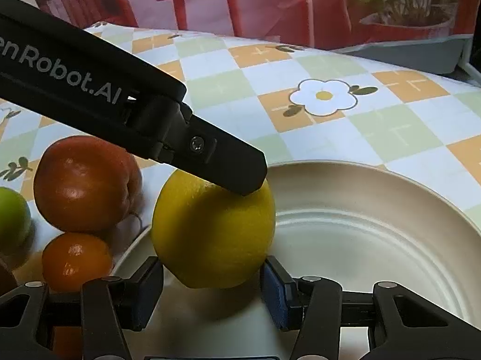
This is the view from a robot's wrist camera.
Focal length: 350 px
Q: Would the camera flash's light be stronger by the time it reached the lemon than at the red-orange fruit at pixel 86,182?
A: yes
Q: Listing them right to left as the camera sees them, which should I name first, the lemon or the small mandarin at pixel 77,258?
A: the lemon
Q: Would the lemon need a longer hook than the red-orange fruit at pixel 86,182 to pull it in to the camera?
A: no
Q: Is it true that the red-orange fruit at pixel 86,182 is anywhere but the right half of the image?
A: yes
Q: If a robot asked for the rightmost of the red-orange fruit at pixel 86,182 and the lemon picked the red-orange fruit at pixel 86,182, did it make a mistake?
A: yes
